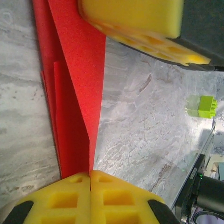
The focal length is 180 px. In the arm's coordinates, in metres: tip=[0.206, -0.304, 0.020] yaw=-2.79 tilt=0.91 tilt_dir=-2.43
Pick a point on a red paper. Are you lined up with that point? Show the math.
Red paper: at (75, 93)
Spot straight below the gripper: (77, 176)
Gap right in the picture ≈ -0.009 m
Gap up in the picture ≈ 0.045 m
Picture right, in the arm's axes = (cos(yaw), sin(yaw)) = (cos(-2.79), sin(-2.79)) = (-0.939, -0.344)
Picture up, in the arm's axes = (-sin(yaw), cos(yaw)) = (0.344, -0.939)
Move = gap right × picture right + gap up × picture up = -0.009 × (-0.939, -0.344) + 0.045 × (0.344, -0.939) = (0.024, -0.039) m
Target = tip + move = (0.206, -0.304) + (0.024, -0.039) = (0.230, -0.343) m
Distance to move = √(0.024² + (-0.039)²) = 0.046 m
Lined up (within 0.02 m)? 0.046 ≥ 0.02, so no
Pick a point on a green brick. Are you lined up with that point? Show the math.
Green brick: at (201, 105)
Spot straight below the gripper: (77, 176)
Gap right in the picture ≈ 0.318 m
Gap up in the picture ≈ 0.006 m
Picture right, in the arm's axes = (cos(yaw), sin(yaw)) = (cos(-2.79), sin(-2.79)) = (-0.939, -0.344)
Picture up, in the arm's axes = (-sin(yaw), cos(yaw)) = (0.344, -0.939)
Move = gap right × picture right + gap up × picture up = 0.318 × (-0.939, -0.344) + 0.006 × (0.344, -0.939) = (-0.297, -0.115) m
Target = tip + move = (0.206, -0.304) + (-0.297, -0.115) = (-0.091, -0.419) m
Distance to move = √((-0.297)² + (-0.115)²) = 0.318 m
Lined up (within 0.02 m)? 0.318 ≥ 0.02, so no
